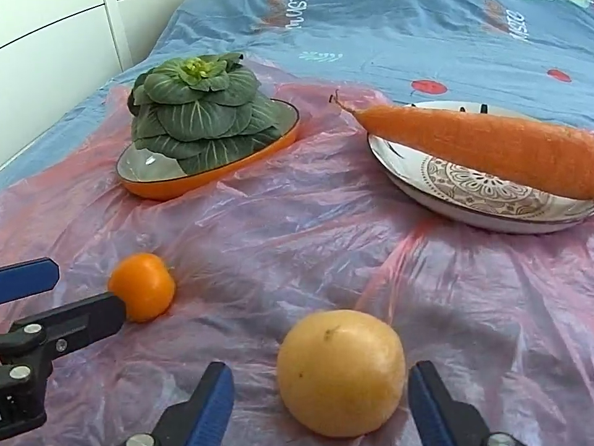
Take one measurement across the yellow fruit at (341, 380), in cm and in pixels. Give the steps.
Actual size ≈ 4.8 cm
Opposite edges: (341, 310), (341, 437)
Size in the image = 437 − 310 = 127 px
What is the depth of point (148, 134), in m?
0.27
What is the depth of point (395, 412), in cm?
13.9
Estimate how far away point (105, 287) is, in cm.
20.7
